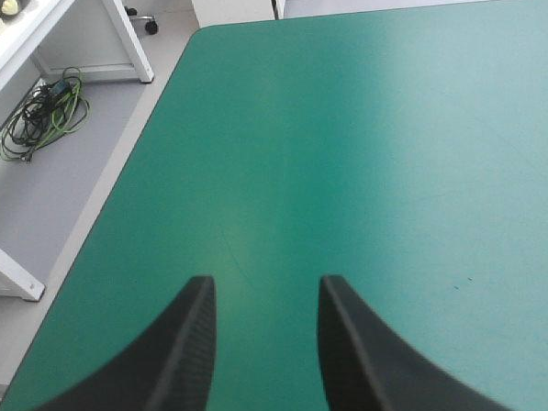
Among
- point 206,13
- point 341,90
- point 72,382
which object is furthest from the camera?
point 206,13

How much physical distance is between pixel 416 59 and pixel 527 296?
30.4 cm

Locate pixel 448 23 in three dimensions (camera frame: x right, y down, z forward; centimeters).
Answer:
(21.5, -22.5, 56.1)

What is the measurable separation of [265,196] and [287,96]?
0.499 ft

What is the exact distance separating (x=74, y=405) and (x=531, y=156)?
1.462 feet

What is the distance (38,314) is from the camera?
1294mm

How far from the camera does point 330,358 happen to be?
0.338 ft

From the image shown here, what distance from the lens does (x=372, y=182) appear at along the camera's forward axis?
1.432 feet

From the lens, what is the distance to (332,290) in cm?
10.6

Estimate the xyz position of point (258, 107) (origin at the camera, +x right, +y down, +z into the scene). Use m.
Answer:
(-0.019, -0.117, 0.539)

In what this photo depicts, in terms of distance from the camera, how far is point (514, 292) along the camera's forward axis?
0.349m

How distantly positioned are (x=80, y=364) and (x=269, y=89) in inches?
14.19

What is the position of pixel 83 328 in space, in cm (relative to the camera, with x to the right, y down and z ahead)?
(-16.7, 10.8, 40.3)

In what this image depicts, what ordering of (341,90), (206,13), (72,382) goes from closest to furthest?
(72,382)
(341,90)
(206,13)

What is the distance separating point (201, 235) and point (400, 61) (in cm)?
31.2

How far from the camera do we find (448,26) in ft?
1.827

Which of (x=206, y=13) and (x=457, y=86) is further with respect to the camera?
(x=206, y=13)

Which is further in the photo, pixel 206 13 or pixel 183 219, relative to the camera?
pixel 206 13

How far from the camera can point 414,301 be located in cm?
36.0

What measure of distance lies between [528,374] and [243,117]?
370 millimetres

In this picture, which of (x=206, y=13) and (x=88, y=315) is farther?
(x=206, y=13)

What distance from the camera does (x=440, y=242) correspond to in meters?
0.385

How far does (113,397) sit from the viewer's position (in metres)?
0.067
